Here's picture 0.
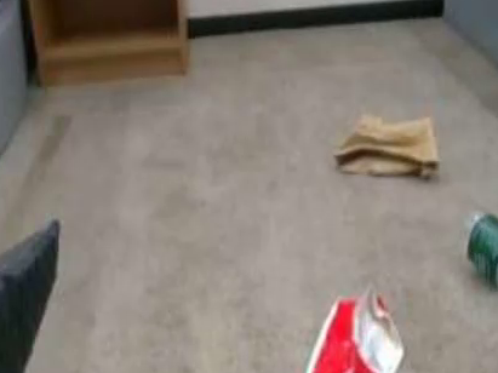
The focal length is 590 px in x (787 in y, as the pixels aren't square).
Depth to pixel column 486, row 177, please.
1.08 meters

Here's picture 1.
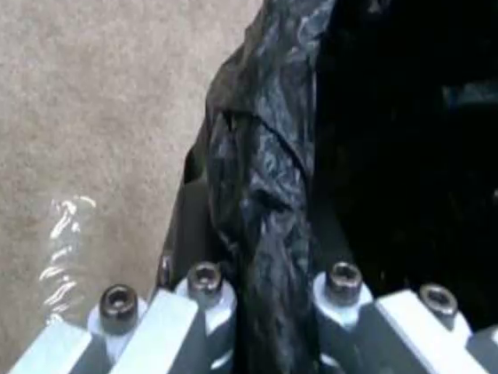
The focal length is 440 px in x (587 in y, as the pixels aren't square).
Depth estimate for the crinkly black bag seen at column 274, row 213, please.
0.10 meters

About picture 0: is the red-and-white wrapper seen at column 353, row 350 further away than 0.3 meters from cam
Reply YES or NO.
YES

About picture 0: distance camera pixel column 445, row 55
1.67 meters

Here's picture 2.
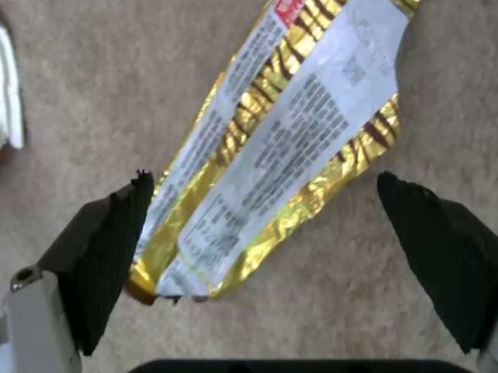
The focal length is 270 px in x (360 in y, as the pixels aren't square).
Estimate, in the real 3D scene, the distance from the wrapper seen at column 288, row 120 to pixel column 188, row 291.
0.10 meters

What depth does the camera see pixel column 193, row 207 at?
0.15 meters

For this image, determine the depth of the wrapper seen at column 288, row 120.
0.13 meters

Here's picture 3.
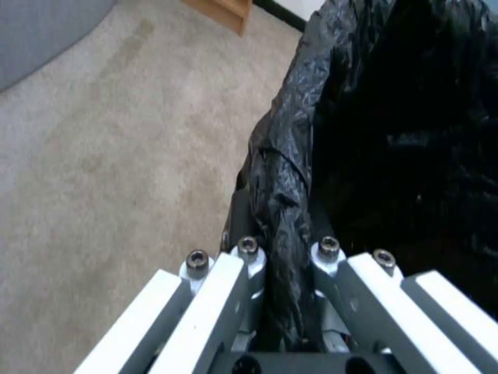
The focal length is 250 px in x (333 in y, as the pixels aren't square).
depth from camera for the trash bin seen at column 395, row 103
0.19 meters

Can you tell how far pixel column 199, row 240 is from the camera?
0.50 meters

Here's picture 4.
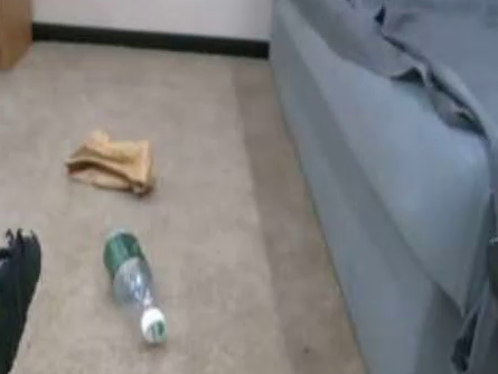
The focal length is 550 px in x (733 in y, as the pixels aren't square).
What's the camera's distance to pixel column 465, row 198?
0.50 meters

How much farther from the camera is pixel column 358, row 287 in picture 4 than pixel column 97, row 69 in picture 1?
0.30 meters

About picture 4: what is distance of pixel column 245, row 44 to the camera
1.97 meters

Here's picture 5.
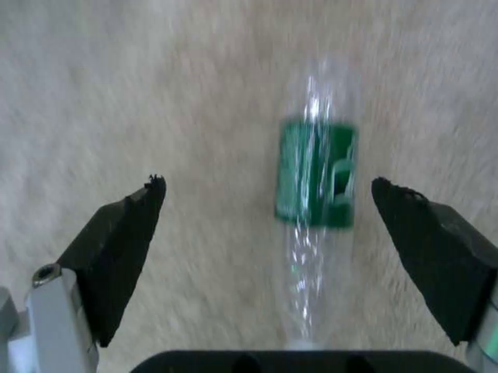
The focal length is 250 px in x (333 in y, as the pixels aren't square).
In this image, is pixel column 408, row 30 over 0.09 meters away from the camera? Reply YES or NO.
YES

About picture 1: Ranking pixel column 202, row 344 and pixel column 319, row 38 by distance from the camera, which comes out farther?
pixel column 319, row 38

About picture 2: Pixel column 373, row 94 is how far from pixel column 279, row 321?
0.12 meters

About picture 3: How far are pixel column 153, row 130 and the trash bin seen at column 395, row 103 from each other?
0.53 meters

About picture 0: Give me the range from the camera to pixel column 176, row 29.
1.74 meters

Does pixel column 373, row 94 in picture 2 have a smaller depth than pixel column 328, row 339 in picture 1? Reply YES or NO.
NO

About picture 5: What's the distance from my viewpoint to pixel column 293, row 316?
0.21 meters

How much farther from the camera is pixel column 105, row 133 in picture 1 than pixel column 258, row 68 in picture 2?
0.33 meters

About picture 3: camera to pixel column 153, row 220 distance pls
0.48 meters

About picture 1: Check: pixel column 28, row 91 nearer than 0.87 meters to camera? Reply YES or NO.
YES

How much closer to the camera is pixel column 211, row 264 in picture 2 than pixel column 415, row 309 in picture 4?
0.43 meters

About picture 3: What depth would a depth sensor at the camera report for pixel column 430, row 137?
0.20 meters

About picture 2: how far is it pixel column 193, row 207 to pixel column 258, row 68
0.07 meters

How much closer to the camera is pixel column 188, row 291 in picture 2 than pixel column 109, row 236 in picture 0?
0.82 meters

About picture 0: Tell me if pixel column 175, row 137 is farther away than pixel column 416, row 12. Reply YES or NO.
NO

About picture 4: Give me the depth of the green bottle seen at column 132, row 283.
0.77 meters

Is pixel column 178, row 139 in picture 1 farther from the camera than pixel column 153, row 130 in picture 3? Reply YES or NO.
NO

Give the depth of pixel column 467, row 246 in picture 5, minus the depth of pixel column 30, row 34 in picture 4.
-1.78 meters

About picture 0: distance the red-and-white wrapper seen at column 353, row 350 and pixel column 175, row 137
0.72 meters

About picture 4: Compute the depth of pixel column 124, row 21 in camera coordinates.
1.91 meters

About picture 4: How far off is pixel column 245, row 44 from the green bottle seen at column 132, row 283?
1.31 meters

